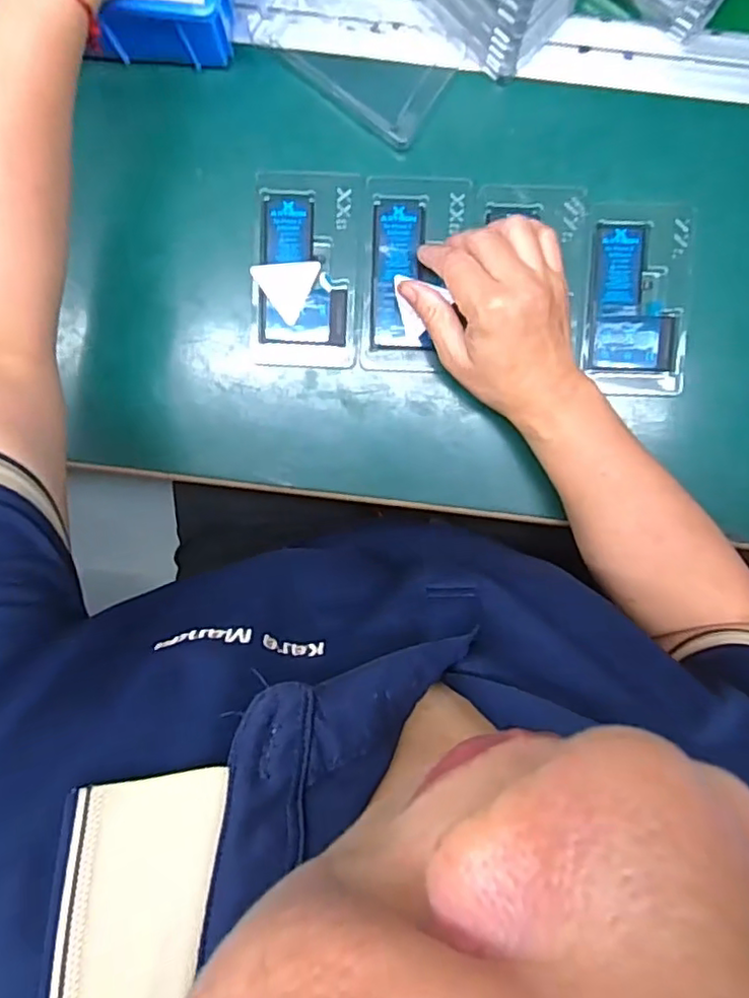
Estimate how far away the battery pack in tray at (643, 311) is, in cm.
44.2
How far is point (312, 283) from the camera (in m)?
0.437
